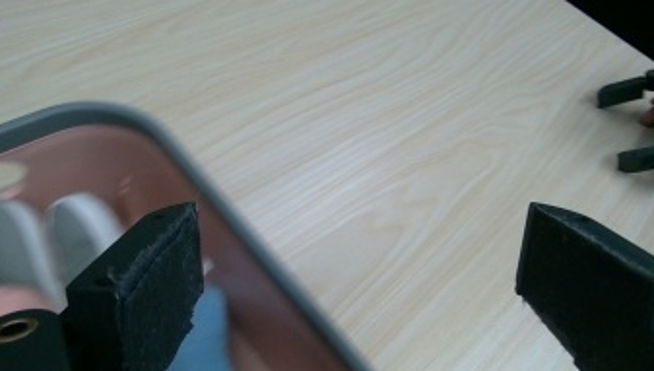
Depth to the white rolls at (x=8, y=245), please.
[A] 582 millimetres [B] 322 millimetres [C] 178 millimetres [D] 1052 millimetres
C
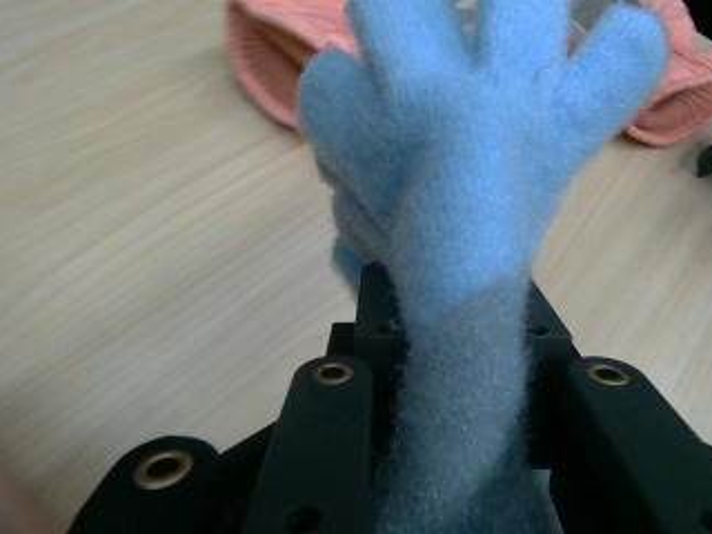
Depth to the blue glove at (x=472, y=167), please.
[A] 81 millimetres [B] 134 millimetres
A
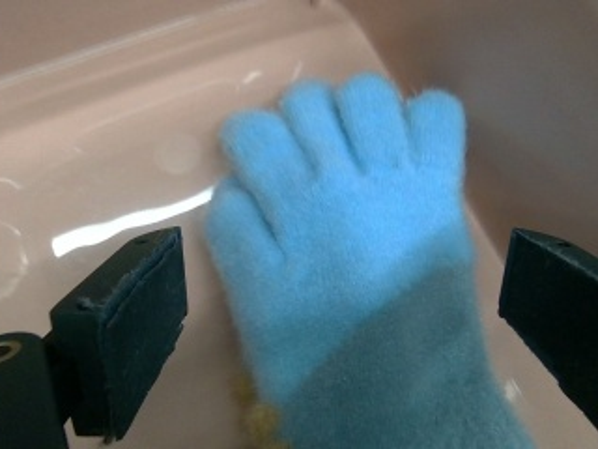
Depth to the point at (x=99, y=214), please.
[A] 138 millimetres [B] 896 millimetres [C] 258 millimetres [D] 481 millimetres
A
